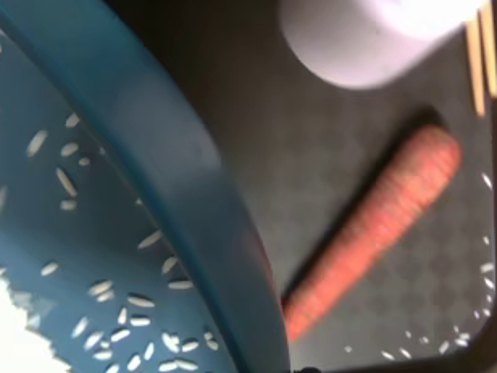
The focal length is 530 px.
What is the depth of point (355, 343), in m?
0.27
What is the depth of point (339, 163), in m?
0.26
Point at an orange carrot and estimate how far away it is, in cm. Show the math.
Location: (413, 178)
Edges: (349, 220), (385, 249)
Size in the image = √((385 - 349)² + (249 - 220)²) = 46 px
True size ≈ 2.2 cm
Distance from the camera = focal length × true size / size in the image = 530 × 2.2 / 46 = 25.3 cm
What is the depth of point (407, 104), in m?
0.26
